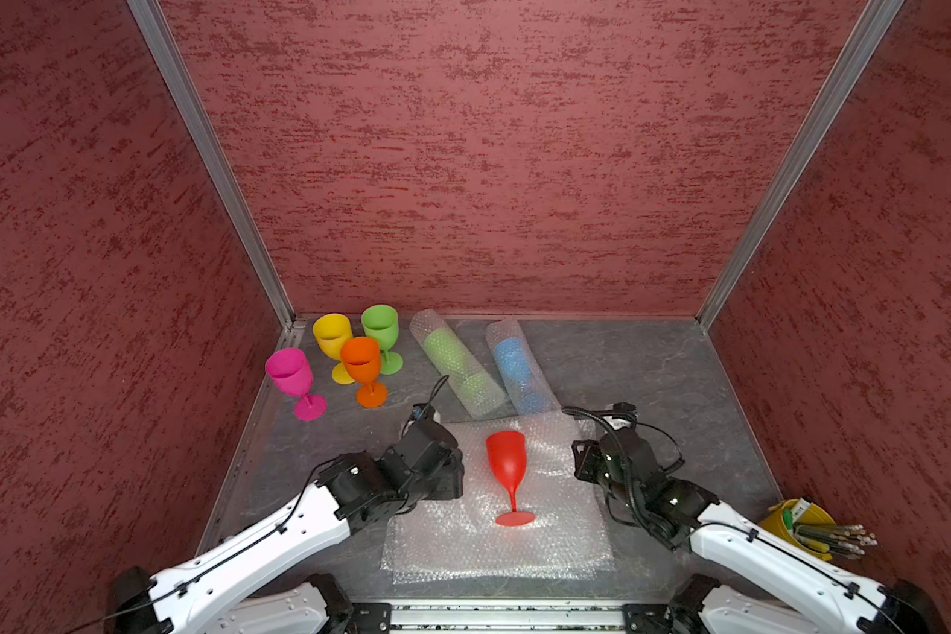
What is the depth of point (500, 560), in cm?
80.8
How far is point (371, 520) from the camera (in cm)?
51.1
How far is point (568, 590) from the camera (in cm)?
79.8
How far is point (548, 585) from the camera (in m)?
0.81
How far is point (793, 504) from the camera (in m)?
0.79
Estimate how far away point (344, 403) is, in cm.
105.6
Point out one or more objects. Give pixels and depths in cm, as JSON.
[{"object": "bright green wine glass", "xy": [380, 321], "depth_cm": 103.9}, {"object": "yellow glass in bubble wrap", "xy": [330, 331], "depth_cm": 101.4}]
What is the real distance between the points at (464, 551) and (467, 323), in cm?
61.7
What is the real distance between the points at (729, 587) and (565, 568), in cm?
27.3
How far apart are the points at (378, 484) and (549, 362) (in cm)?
71.0
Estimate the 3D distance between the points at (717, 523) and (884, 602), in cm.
15.5
